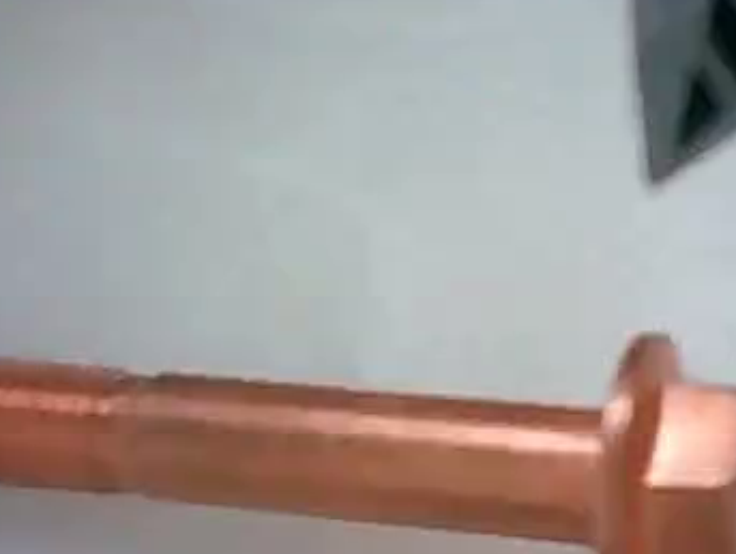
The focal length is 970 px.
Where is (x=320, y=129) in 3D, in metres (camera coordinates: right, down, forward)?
(-0.008, -0.024, 0.161)

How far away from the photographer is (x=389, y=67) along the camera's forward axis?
0.16 meters

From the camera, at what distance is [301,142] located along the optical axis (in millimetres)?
162

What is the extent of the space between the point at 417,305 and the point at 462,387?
1.8 centimetres

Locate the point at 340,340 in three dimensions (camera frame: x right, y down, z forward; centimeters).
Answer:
(-0.5, 1.1, 17.4)

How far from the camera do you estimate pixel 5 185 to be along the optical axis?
16.1cm

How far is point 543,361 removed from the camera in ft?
0.58

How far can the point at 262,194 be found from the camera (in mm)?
164

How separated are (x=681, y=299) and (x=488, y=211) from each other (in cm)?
3.7

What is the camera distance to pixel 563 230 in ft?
0.55

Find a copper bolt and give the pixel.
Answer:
(267, 452)

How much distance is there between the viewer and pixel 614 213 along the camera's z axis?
0.552ft

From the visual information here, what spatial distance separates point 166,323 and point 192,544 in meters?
0.04

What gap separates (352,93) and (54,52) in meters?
0.05

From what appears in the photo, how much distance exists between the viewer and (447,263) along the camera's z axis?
170mm
